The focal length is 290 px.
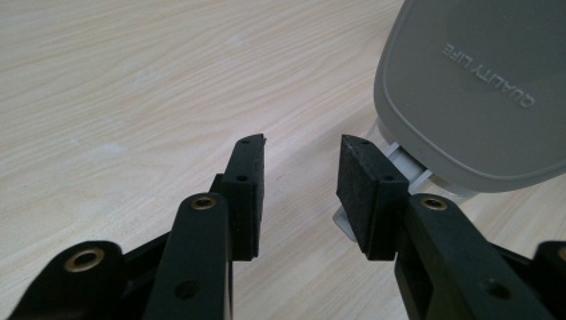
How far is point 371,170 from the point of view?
0.087 metres

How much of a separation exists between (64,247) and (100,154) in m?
0.071

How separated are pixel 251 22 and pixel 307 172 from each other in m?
0.206

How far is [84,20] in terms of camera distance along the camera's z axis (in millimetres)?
301

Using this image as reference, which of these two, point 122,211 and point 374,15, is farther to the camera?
point 374,15

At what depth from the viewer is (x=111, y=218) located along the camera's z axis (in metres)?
0.196

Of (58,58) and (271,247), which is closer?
(271,247)

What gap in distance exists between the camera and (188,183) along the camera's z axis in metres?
0.216

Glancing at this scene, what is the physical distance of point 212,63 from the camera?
28.9cm

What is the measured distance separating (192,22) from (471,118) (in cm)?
31.0

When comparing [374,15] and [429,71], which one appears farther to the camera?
[374,15]

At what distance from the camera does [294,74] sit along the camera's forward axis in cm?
29.6

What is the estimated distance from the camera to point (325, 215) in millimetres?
215

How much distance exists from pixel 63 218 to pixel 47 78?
0.142 m

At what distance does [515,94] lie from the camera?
9.0 cm

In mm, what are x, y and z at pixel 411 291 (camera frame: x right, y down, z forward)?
(32, 33, 72)

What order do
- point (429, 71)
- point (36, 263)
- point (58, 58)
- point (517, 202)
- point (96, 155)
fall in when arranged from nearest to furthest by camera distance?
point (429, 71) → point (36, 263) → point (96, 155) → point (517, 202) → point (58, 58)

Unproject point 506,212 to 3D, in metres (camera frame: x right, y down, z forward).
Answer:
(0.184, 0.043, 0.237)

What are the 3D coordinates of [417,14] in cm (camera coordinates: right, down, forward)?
(4.7, -5.1, 10.1)

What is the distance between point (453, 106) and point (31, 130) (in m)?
0.286

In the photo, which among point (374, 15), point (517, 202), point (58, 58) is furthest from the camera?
point (374, 15)

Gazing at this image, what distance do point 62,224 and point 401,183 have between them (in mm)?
212

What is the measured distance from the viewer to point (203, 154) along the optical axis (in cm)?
23.2
